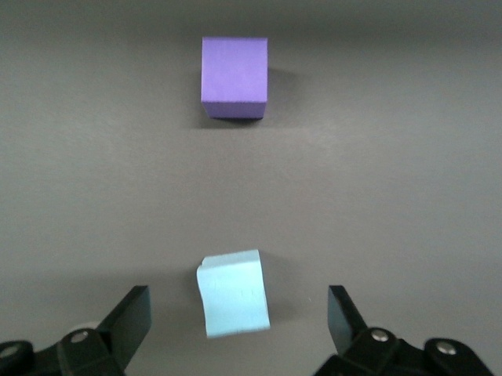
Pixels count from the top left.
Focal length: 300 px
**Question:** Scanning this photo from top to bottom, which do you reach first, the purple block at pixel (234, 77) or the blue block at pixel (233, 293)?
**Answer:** the purple block

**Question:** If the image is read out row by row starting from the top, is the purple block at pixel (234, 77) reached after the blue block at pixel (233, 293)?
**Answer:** no

